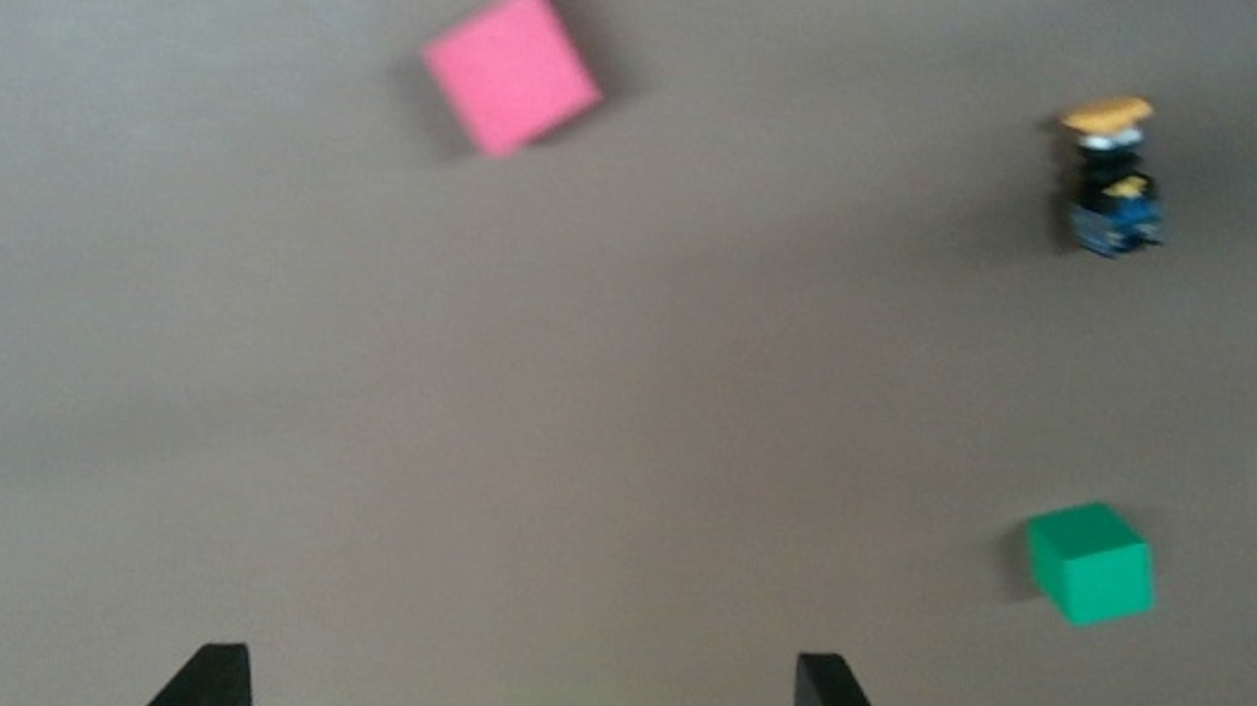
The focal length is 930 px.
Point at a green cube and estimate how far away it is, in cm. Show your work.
Position in the image: (1091, 564)
Edge pixels: (1033, 576), (1148, 550)
Apparent size = sqrt((1148 - 1033)**2 + (576 - 550)**2) = 118 px
Real size ~ 6.8 cm
Distance from the camera = focal length * real size / apparent size = 930 * 6.8 / 118 = 53.6 cm
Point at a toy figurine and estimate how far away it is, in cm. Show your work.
Position in the image: (1117, 218)
Edge pixels: (1106, 98), (1117, 255)
Apparent size = sqrt((1117 - 1106)**2 + (255 - 98)**2) = 157 px
Real size ~ 8.4 cm
Distance from the camera = focal length * real size / apparent size = 930 * 8.4 / 157 = 49.8 cm
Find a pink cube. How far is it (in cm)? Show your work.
Position in the image: (514, 79)
Edge pixels: (477, 14), (545, 129)
Apparent size = sqrt((545 - 477)**2 + (129 - 14)**2) = 134 px
Real size ~ 6.2 cm
Distance from the camera = focal length * real size / apparent size = 930 * 6.2 / 134 = 43.0 cm
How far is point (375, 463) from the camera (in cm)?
57.5
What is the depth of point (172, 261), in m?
0.530
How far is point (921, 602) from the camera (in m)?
0.612
